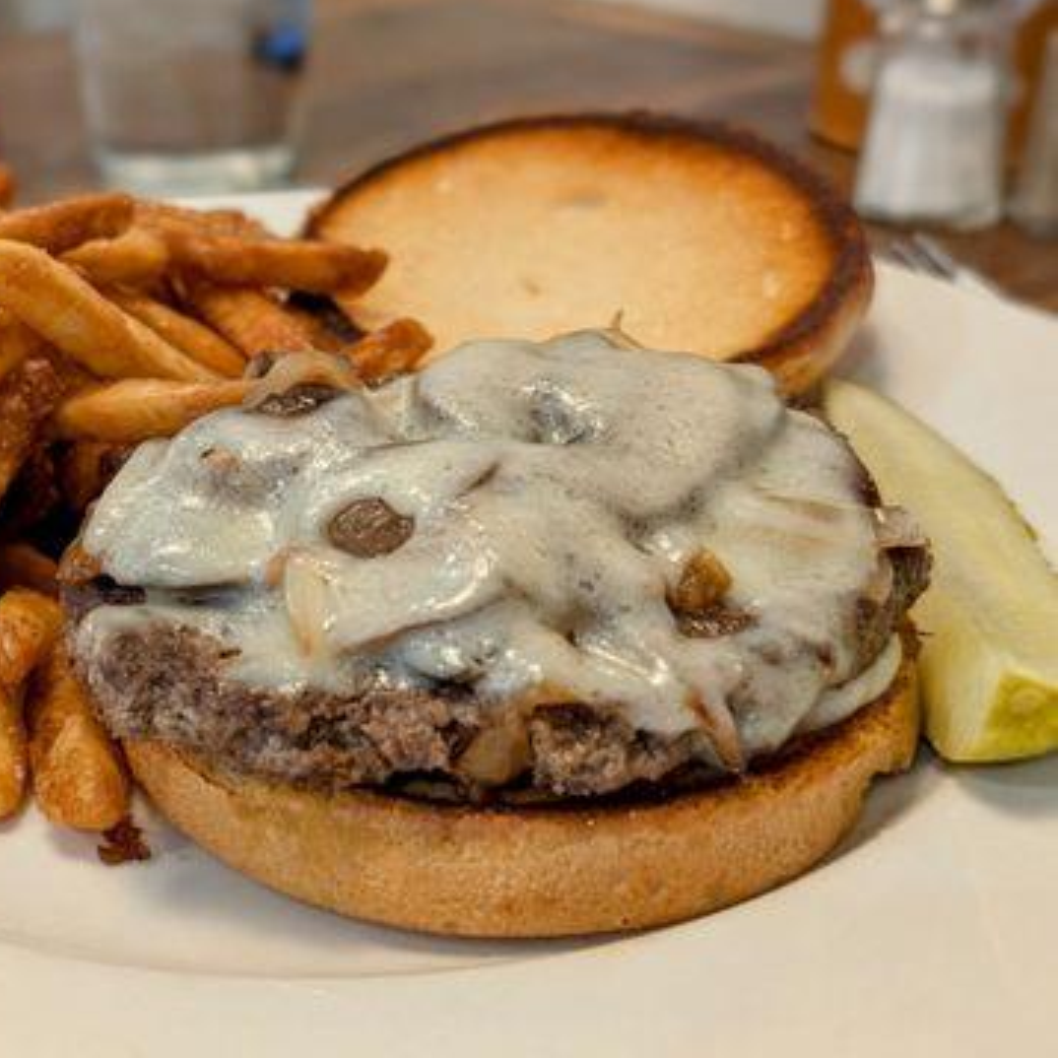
larger camera distance the beef patty or the salt shaker: the salt shaker
the bottom bun at pixel (x=539, y=837) observed depth: 32.8 centimetres
length estimate for the burger: 11.8 centimetres
